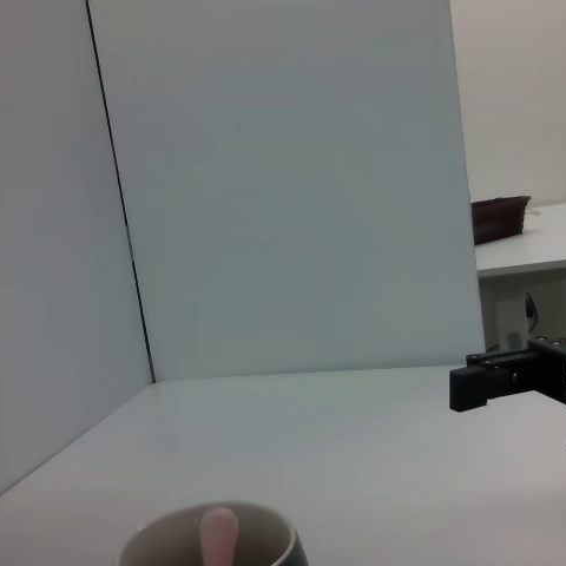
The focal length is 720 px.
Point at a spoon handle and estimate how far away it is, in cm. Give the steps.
Location: (218, 537)
Endpoints: (201, 536), (237, 536)
Size in the image = 237 - 201 = 36 px
Physical size: about 1.7 cm
Depth = focal length * physical size / size in the image = 720 * 1.7 / 36 = 34.0 cm
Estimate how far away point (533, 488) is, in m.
0.484
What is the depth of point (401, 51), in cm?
75.6
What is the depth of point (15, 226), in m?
0.677
